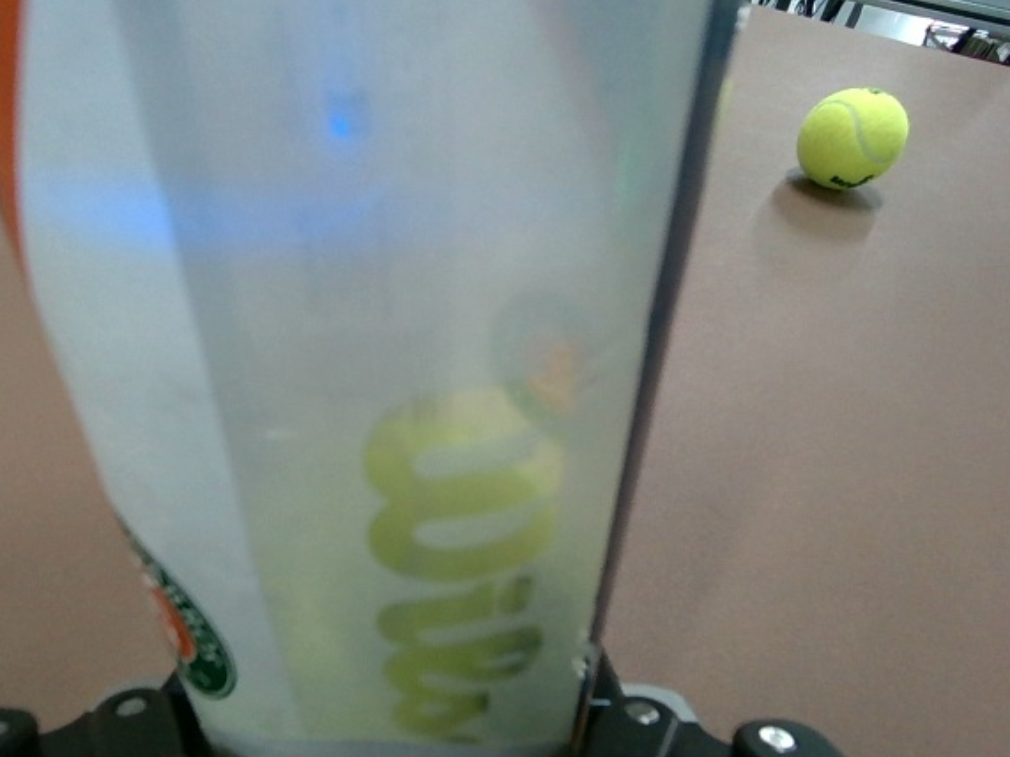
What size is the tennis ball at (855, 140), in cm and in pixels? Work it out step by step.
Physical size ≈ 6.4 cm
Opposite edges: (818, 104), (885, 170)
Size in the image = √((885 − 818)² + (170 − 104)²) = 94 px
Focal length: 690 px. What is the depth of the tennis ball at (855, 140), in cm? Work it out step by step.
Depth = focal length × physical size / size in the image = 690 × 6.4 / 94 = 47.0 cm
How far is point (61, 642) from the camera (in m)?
0.198
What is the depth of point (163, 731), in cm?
10.6
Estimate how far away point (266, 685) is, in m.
0.091
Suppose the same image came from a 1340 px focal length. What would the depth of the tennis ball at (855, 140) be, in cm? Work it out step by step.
Depth = focal length × physical size / size in the image = 1340 × 6.4 / 94 = 91.2 cm
